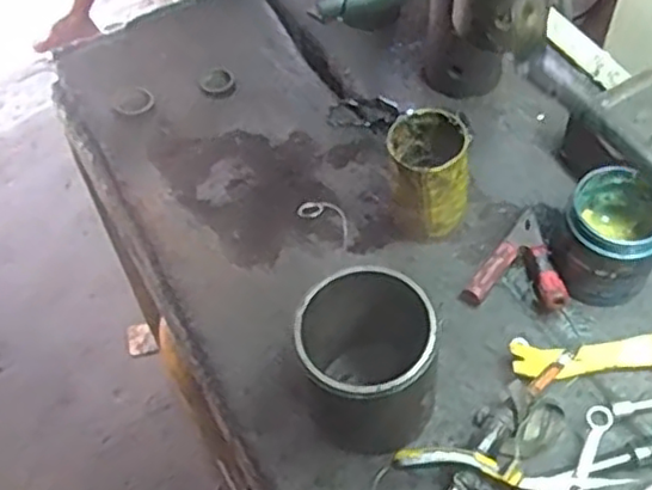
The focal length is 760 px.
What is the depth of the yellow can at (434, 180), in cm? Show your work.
Edges: (424, 108), (440, 238)
Real size across the line of sight ≈ 12.8 cm
Size in the image = √((440 - 424)² + (238 - 108)²) = 131 px
Depth = focal length × real size / size in the image = 760 × 12.8 / 131 = 74.3 cm
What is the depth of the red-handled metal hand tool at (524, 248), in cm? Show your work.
Edges: (532, 210), (462, 300)
Real size across the line of sight ≈ 10.9 cm
Size in the image = √((532 - 462)² + (300 - 210)²) = 114 px
Depth = focal length × real size / size in the image = 760 × 10.9 / 114 = 72.7 cm
